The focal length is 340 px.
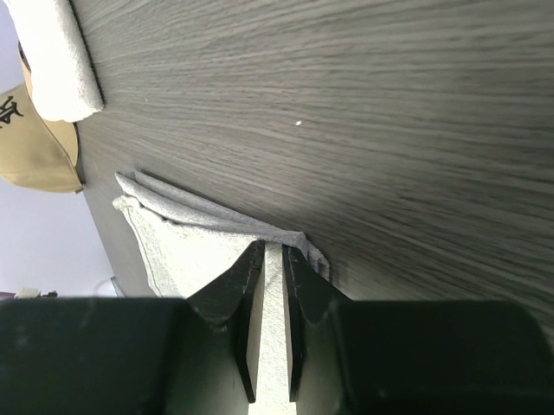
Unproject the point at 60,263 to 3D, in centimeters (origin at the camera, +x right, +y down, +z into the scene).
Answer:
(-50.3, 13.0, 77.4)

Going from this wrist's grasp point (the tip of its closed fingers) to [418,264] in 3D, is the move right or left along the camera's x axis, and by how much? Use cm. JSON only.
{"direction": "right", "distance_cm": 4.7}

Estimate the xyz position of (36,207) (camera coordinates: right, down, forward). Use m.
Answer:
(-0.509, 0.000, 0.706)

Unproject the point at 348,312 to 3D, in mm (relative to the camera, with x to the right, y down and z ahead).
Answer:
(8, 12, 39)

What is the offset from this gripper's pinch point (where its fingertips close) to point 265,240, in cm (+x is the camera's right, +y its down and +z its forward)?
(-0.4, -0.2, 1.6)

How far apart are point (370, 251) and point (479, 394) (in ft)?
0.30

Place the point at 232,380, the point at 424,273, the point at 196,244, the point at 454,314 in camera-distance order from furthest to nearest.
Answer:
the point at 196,244 → the point at 424,273 → the point at 232,380 → the point at 454,314

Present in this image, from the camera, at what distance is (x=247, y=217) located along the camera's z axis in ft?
0.59

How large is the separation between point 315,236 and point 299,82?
6.1cm

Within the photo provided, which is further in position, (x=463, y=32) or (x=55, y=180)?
(x=55, y=180)

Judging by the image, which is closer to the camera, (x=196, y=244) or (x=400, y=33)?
(x=400, y=33)

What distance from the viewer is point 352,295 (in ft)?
0.45

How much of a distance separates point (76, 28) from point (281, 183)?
271mm

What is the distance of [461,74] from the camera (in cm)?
7.7

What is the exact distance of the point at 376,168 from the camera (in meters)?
0.10

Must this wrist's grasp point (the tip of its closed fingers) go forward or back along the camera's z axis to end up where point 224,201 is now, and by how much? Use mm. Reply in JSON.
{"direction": "forward", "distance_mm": 46}

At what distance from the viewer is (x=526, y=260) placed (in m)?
0.08

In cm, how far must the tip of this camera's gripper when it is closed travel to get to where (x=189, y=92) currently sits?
9.8

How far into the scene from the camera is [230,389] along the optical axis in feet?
0.23

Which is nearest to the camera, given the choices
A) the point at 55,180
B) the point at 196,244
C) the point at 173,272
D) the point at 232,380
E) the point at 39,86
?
the point at 232,380

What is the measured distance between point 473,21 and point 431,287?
7.3 cm

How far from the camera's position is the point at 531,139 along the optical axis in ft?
0.23

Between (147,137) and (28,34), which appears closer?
(147,137)

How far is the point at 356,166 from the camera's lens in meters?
0.11

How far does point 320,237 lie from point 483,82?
8.1 cm

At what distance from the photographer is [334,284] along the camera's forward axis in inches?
5.62

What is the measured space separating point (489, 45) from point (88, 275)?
0.93m
